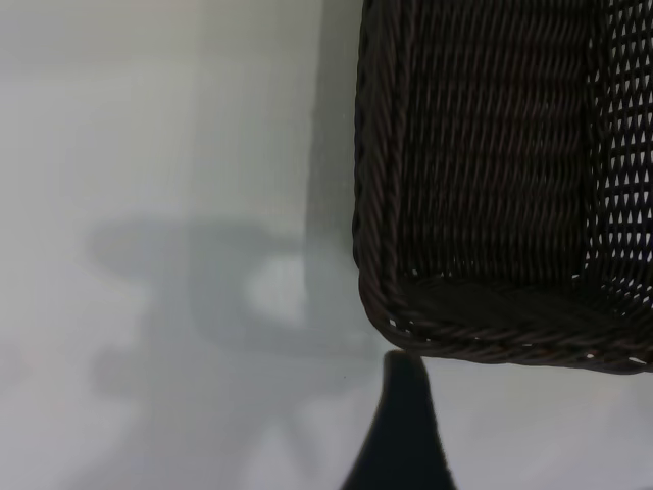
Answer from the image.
Q: Where along the depth axis is the surface at (48, 328), counting from the camera? Use cm. Leave out the unit.
A: 33.9
Q: From where this photo was taken, how far away is the surface at (412, 329)? Use cm. Leave out the unit.
A: 26.7
Q: Which is closer to where the photo was taken from, the surface at (393, 228) or the surface at (313, 264)?
A: surface at (393, 228)
Q: the camera and the surface at (350, 285) less than 20 centimeters apart?
A: no
